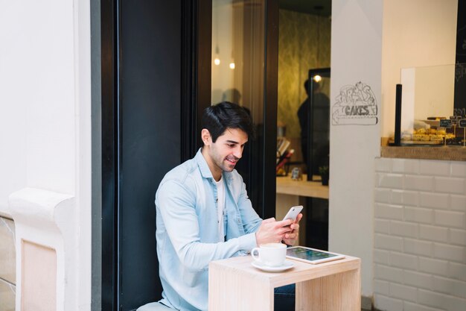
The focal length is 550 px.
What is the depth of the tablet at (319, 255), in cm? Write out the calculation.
Opposite edges: (287, 247), (343, 258)
Physical span ~ 20.0 cm
Span in pixels = sqrt((343 - 287)**2 + (258 - 247)**2) = 57 px
Depth = focal length * physical span / span in pixels = 550 * 20.0 / 57 = 193.0 cm
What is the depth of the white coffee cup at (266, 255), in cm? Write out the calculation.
Opposite edges: (250, 253), (286, 252)
Physical span ~ 11.1 cm
Span in pixels = sqrt((286 - 250)**2 + (253 - 252)**2) = 36 px
Depth = focal length * physical span / span in pixels = 550 * 11.1 / 36 = 169.6 cm
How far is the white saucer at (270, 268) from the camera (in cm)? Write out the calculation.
Opposite edges: (251, 265), (294, 266)
Physical span ~ 13.2 cm
Span in pixels = sqrt((294 - 251)**2 + (266 - 265)**2) = 43 px
Depth = focal length * physical span / span in pixels = 550 * 13.2 / 43 = 168.8 cm
